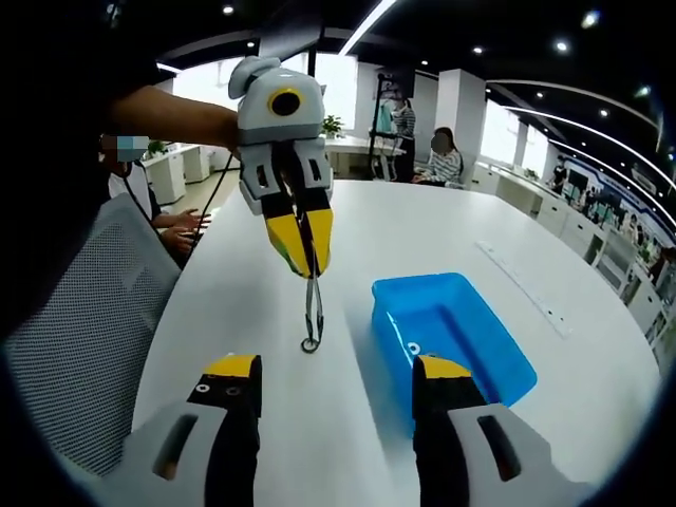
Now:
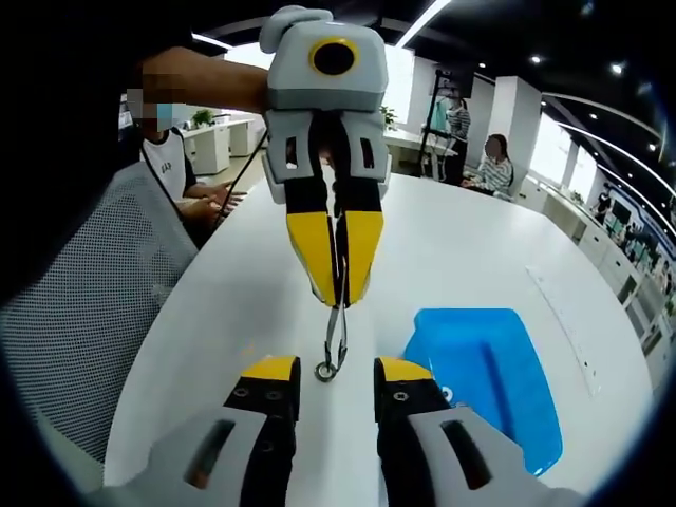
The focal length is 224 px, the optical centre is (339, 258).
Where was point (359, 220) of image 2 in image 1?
[316, 216]
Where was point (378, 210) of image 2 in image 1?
[328, 208]
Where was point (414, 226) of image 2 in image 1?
[366, 223]
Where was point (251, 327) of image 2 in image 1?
[241, 322]
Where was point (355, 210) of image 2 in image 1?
[312, 210]
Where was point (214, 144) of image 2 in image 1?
[170, 172]
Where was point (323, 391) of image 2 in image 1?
[309, 361]
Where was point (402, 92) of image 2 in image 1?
[347, 99]
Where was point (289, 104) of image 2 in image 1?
[255, 139]
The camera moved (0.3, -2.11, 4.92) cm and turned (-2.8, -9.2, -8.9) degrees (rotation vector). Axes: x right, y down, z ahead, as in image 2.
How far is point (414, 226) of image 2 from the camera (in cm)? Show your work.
In image 1: (366, 223)
Lens distortion: small
Without the rotation = (366, 223) rotated by (2.8, 9.2, 8.9) degrees = (410, 218)
Parallax in y = 218 - 226 = -8 px, too small to triangulate
Depth by eye ~ 39.7 cm
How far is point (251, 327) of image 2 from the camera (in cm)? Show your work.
In image 1: (241, 322)
Lens distortion: too large to triangulate
Depth by eye ~ 19.8 cm
